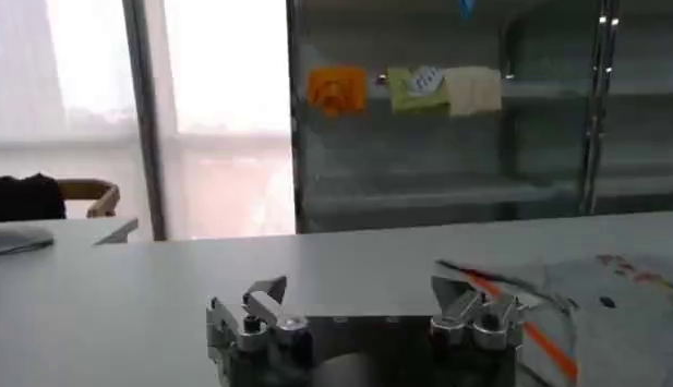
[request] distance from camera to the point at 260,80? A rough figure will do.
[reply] 165 centimetres
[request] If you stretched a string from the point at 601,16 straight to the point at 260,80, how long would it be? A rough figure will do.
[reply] 128 centimetres
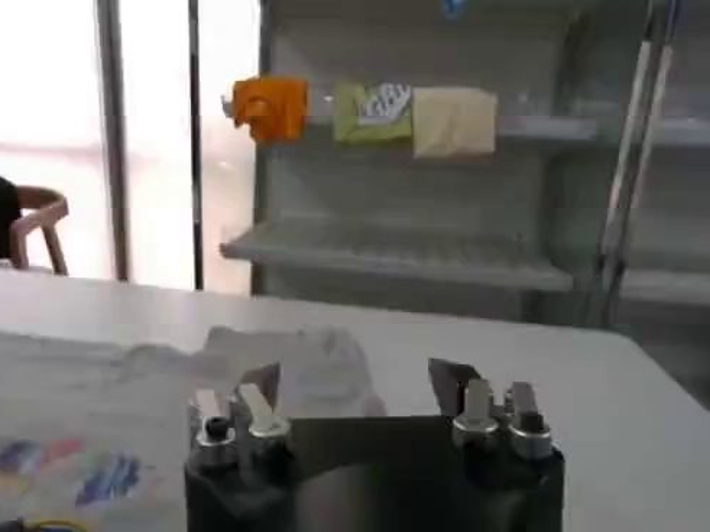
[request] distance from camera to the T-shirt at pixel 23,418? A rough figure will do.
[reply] 40 centimetres
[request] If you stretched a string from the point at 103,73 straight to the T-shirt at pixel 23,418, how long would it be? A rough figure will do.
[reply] 181 centimetres
